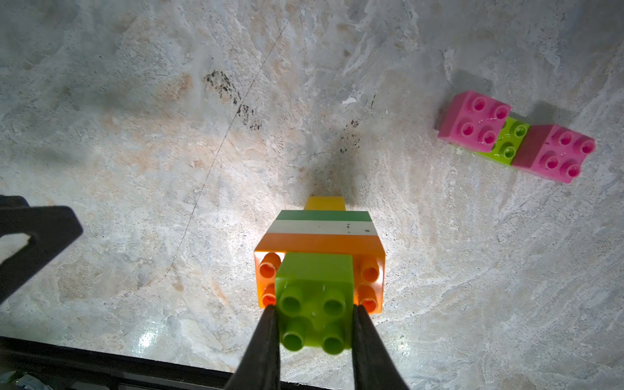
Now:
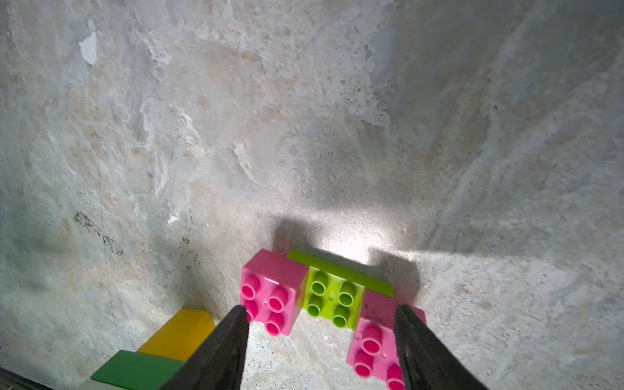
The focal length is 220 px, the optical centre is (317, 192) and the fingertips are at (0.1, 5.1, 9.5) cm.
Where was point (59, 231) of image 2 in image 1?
[165, 89]
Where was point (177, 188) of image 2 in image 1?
[371, 72]
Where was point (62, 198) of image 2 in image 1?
[200, 51]
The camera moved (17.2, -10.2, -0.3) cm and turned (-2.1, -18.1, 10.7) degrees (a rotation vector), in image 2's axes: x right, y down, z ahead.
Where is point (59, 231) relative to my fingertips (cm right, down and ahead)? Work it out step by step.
Same point in image 1: (165, 89)
Lens distortion: small
Without the rotation = (165, 89) rotated by (2.1, 18.1, -10.7) degrees = (236, 116)
Disparity in x = 236 - 59 = 177 px
Pixels from centre = 236 - 317 = -81 px
Depth = (focal length · move right - pixels from centre · move ahead) / disparity = (220 · 17.2 - (-81) · (-0.3)) / 177 = (3784 - 24.3) / 177 = 3759.7 / 177 = 21.2 cm
Right of the camera ≈ -24.9 cm
Down from the camera ≈ 3.6 cm
From the fingertips = (right, down, depth) - fingertips = (-24.9, 3.6, 21.2) - (0.1, 5.1, 9.5) = (-25.0, -1.5, 11.7) cm
Is that point where the fingertips would close? no
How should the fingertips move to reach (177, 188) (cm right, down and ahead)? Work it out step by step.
Same point in image 1: (371, 72)
Lens distortion: small
Without the rotation = (371, 72) rotated by (2.1, 18.1, -10.7) degrees = (426, 29)
Disparity in x = 426 - 177 = 249 px
Pixels from centre = 426 - 317 = 109 px
Depth = (focal length · move right - pixels from centre · move ahead) / disparity = (220 · 17.2 - 109 · (-0.3)) / 249 = (3784 - (-32.7)) / 249 = 3816.7 / 249 = 15.3 cm
Right of the camera = (x - centre x) · depth / focal length = (177 - 317) · 15.3 / 220 = -9.7 cm
Down from the camera = (y - centre y) · depth / focal length = (188 - 192) · 15.3 / 220 = -0.3 cm
From the fingertips = (right, down, depth) - fingertips = (-9.7, -0.3, 15.3) - (0.1, 5.1, 9.5) = (-9.8, -5.4, 5.8) cm
Is that point where the fingertips would close? no
